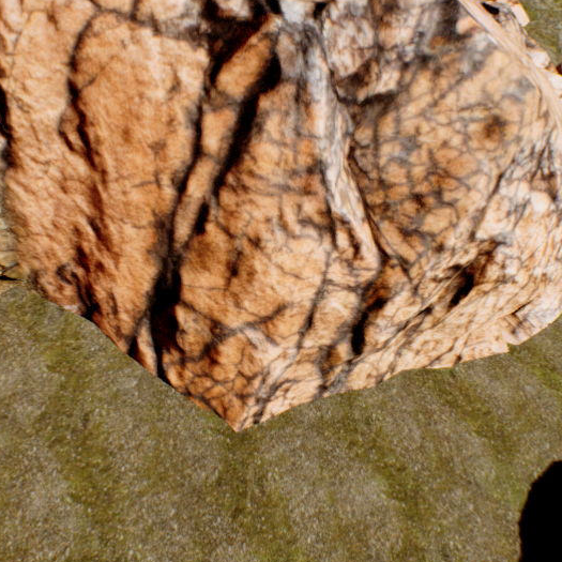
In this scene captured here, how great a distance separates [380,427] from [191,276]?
607 centimetres

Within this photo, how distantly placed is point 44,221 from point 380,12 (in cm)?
814

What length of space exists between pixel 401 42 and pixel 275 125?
297 centimetres

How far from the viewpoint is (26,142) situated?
7159 mm

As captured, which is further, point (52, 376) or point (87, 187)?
point (52, 376)

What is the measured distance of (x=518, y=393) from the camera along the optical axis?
9.82 m

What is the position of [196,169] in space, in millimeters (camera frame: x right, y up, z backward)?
(-1595, 2082, -6457)

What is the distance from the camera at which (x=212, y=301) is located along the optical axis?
723 cm

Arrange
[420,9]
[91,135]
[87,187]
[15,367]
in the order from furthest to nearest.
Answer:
[15,367]
[87,187]
[91,135]
[420,9]

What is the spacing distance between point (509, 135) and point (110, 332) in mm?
9688

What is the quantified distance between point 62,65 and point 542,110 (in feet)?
29.2

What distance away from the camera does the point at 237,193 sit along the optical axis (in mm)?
6337

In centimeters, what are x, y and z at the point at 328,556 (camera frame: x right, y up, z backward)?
(98, -578, -710)

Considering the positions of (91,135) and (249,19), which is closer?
(249,19)

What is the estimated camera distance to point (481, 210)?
21.8 ft

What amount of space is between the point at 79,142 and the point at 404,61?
6525 millimetres

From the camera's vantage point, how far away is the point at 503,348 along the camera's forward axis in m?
10.4

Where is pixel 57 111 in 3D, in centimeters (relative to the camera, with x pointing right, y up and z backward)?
(-442, 333, -678)

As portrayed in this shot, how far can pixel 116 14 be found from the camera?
6064 mm

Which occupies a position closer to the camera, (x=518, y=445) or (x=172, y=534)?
(x=172, y=534)

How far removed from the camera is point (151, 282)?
764 centimetres

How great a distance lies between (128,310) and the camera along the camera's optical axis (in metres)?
8.20

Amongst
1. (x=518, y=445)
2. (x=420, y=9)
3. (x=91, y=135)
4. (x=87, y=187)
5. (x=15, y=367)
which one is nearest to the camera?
(x=420, y=9)
